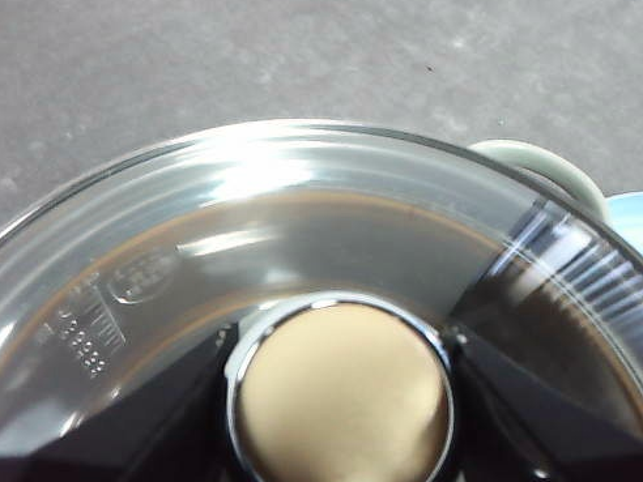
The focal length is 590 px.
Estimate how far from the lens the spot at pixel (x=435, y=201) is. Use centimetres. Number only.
18.1

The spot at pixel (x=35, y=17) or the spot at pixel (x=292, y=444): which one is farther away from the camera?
spot at pixel (x=35, y=17)

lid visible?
Yes

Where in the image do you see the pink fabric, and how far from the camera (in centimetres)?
Can't see any pink fabric

